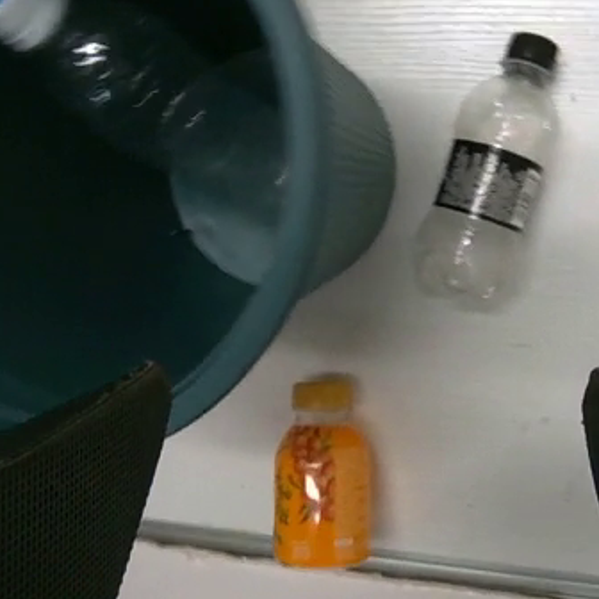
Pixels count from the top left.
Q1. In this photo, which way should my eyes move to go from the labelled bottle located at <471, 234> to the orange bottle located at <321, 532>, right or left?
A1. left

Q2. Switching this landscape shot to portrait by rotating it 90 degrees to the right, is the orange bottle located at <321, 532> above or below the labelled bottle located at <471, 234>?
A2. above

